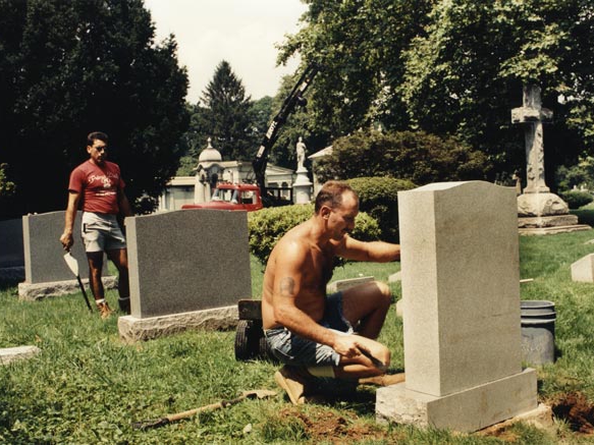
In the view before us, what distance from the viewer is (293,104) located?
3144 cm

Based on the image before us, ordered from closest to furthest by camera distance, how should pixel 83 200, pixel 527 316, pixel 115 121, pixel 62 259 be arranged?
pixel 527 316 < pixel 83 200 < pixel 62 259 < pixel 115 121

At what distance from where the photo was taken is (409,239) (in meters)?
3.79

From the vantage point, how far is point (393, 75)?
27.0 metres

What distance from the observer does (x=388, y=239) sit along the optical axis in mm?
18162

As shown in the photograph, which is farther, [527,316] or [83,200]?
[83,200]

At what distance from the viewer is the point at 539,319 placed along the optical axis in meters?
5.38

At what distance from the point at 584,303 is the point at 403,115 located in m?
21.0

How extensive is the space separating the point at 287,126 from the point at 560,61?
1949 inches

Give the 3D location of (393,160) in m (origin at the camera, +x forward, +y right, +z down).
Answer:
(21.34, 3.22, -2.07)

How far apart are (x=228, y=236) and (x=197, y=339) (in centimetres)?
137

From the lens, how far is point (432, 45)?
950 inches

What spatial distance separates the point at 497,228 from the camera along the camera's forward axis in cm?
405

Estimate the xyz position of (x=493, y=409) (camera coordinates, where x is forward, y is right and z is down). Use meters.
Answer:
(3.94, 1.21, 1.15)

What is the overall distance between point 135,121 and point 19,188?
220 inches

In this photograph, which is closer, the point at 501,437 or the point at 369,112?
the point at 501,437

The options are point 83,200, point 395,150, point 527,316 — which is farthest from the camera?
point 395,150

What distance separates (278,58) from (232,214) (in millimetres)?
24212

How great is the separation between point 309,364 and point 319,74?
27.2 meters

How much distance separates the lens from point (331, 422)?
395 cm

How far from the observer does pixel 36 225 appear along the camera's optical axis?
10.8 metres

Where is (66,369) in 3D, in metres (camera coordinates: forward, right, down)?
(5.18, -1.86, 1.19)

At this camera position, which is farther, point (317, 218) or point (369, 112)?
point (369, 112)
